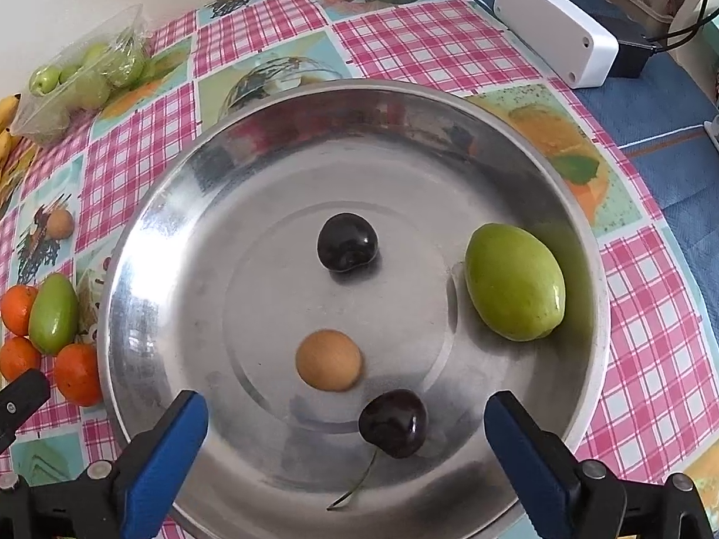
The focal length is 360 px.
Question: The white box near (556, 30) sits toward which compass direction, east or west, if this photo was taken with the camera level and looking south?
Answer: west

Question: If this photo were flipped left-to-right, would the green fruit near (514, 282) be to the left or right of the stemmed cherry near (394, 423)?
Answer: left

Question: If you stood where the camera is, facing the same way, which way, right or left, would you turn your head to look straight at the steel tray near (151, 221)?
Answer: left

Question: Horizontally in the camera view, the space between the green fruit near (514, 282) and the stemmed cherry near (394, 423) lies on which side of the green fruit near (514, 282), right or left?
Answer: left

